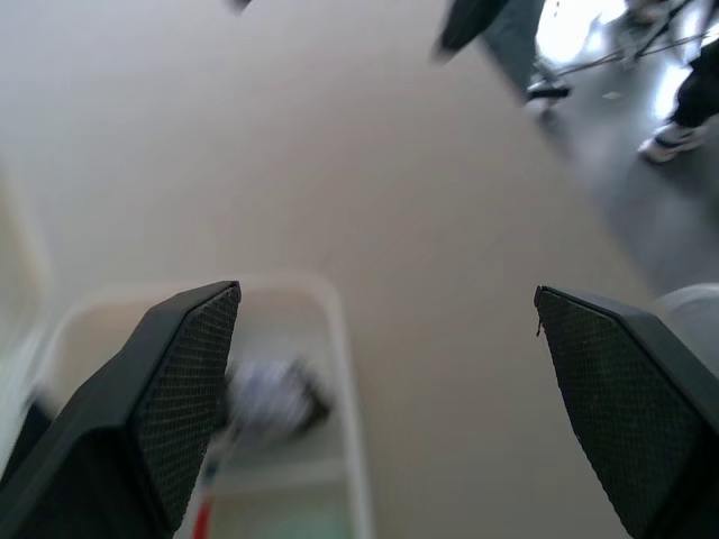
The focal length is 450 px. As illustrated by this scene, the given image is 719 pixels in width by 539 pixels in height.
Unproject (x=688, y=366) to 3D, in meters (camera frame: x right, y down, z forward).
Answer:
(0.049, 0.014, 0.065)

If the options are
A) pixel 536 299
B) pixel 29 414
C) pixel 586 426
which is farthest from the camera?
pixel 29 414

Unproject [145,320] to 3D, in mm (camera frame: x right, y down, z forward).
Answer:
(-36, 8, 75)

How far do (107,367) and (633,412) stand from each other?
8.1 cm

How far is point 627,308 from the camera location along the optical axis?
81 millimetres

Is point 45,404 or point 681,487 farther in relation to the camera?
point 45,404

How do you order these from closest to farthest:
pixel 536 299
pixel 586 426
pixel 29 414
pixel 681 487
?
pixel 681 487 → pixel 586 426 → pixel 536 299 → pixel 29 414

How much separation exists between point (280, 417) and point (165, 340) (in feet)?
0.237

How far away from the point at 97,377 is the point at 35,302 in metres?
0.135

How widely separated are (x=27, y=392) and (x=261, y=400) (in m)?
0.079

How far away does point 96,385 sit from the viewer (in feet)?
0.203

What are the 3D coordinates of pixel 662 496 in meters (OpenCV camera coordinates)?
(0.044, 0.033, 0.063)

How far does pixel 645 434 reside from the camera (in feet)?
0.217

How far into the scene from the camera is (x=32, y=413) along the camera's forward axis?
0.449ft

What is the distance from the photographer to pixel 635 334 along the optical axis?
0.234 feet

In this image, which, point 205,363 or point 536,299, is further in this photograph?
point 536,299

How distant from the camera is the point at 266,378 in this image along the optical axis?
5.45 inches

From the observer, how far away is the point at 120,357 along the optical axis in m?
0.066

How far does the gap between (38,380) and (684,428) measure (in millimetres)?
175

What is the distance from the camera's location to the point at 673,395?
0.203 ft

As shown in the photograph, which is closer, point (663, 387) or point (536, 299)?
point (663, 387)

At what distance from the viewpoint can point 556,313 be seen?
95 mm

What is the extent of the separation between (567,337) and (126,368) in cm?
8.1
